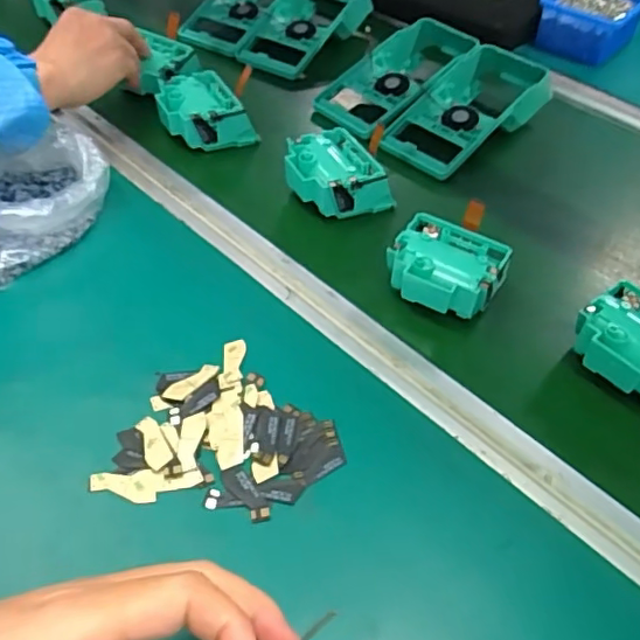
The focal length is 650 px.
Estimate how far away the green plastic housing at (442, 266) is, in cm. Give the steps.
Opposite edges: (387, 247), (498, 290)
Real size ≈ 8.4 cm
Apparent size = √((498 - 387)² + (290 - 247)²) = 119 px
Depth = focal length · real size / apparent size = 650 · 8.4 / 119 = 45.9 cm
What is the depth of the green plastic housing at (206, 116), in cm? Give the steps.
Opposite edges: (159, 116), (249, 116)
Real size ≈ 8.3 cm
Apparent size = 249 - 159 = 90 px
Depth = focal length · real size / apparent size = 650 · 8.3 / 90 = 59.9 cm
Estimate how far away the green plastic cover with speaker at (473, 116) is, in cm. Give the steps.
Opposite edges: (413, 167), (527, 60)
Real size ≈ 15.1 cm
Apparent size = √((527 - 413)² + (167 - 60)²) = 156 px
Depth = focal length · real size / apparent size = 650 · 15.1 / 156 = 62.9 cm
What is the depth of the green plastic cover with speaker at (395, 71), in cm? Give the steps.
Opposite edges: (334, 124), (454, 28)
Real size ≈ 15.8 cm
Apparent size = √((454 - 334)² + (124 - 28)²) = 154 px
Depth = focal length · real size / apparent size = 650 · 15.8 / 154 = 66.7 cm
